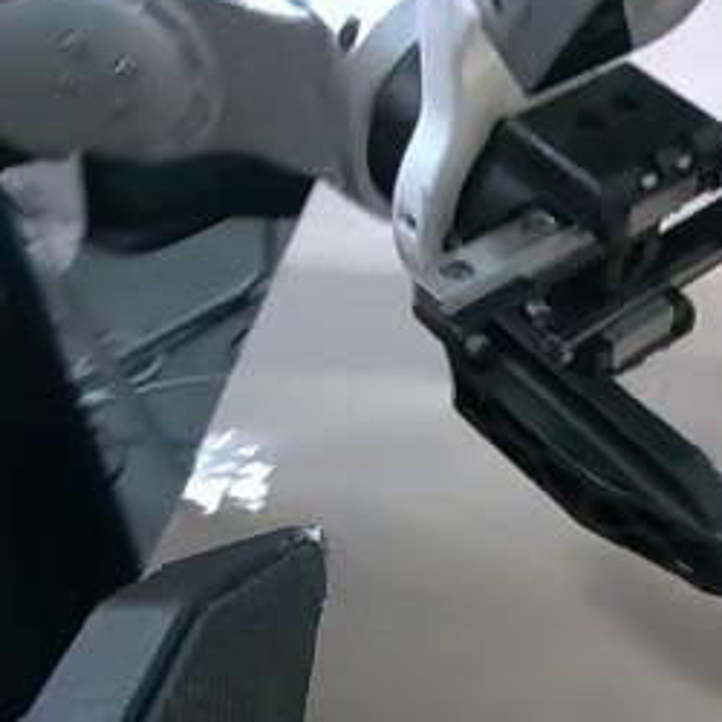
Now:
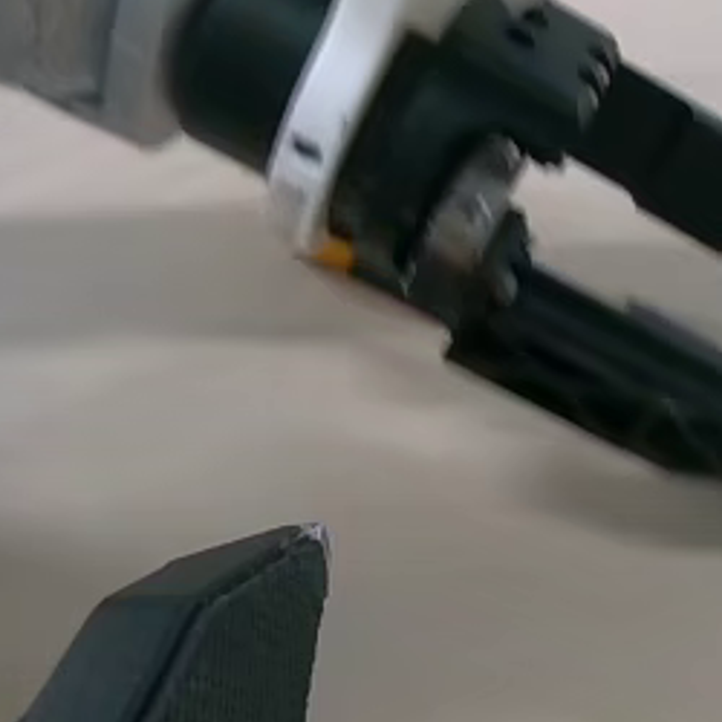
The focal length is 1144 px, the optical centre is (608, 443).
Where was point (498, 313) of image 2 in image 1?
moved
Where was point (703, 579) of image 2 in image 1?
out of view
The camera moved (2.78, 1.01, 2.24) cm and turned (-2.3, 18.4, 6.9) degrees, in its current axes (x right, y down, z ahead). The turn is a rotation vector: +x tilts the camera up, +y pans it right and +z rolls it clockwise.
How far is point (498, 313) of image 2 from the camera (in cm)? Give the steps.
Match in image 1: it moved, so can't triangulate
Depth by eye ≈ 21.8 cm
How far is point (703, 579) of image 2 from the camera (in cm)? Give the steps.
Match in image 1: out of view, so can't triangulate
Depth by eye ≈ 23.9 cm
